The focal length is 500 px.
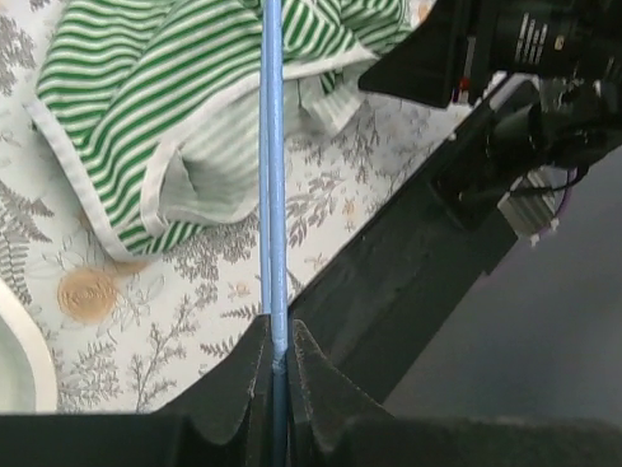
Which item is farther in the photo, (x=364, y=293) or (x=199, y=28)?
(x=364, y=293)

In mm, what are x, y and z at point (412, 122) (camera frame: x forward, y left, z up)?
(511, -101, 109)

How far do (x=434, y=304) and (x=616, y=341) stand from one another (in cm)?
27.3

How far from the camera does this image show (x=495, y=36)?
34.8 cm

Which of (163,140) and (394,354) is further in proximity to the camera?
(394,354)

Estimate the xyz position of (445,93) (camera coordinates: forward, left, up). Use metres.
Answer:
(0.380, -0.099, 0.103)

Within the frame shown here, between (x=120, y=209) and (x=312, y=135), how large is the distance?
19.9 centimetres

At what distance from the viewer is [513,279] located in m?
0.538

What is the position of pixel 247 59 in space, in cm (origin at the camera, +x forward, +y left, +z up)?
(37.5, 4.7, 12.8)

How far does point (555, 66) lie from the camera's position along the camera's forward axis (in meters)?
0.350

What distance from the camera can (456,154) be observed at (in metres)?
0.524

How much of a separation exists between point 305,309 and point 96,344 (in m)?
0.169

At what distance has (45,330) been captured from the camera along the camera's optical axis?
1.083 feet

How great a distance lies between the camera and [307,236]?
435 millimetres

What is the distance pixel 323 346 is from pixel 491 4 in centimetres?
27.9

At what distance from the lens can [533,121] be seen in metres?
0.486

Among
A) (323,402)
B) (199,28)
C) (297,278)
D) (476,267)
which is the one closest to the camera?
(323,402)

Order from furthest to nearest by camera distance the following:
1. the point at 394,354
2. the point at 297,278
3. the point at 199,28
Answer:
the point at 394,354
the point at 297,278
the point at 199,28

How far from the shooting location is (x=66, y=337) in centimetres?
33.6

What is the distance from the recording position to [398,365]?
1.488 feet

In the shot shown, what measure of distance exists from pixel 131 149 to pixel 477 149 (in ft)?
1.187

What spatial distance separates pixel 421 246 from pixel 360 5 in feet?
0.735

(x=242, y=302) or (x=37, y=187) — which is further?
(x=242, y=302)
